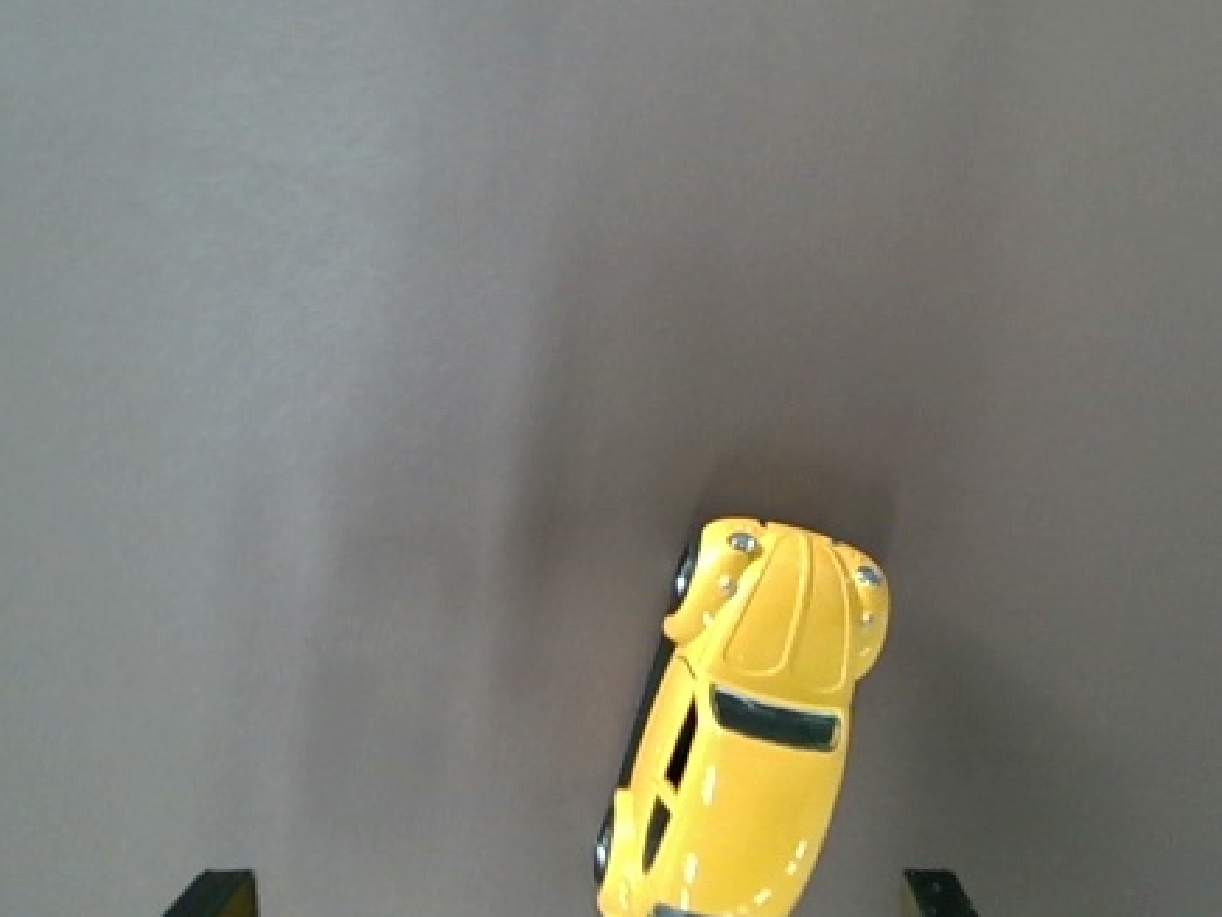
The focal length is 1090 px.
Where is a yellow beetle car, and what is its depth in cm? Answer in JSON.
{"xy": [707, 848], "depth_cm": 23.1}
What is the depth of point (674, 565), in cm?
25.5
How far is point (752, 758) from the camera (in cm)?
22.9
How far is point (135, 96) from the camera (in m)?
0.222
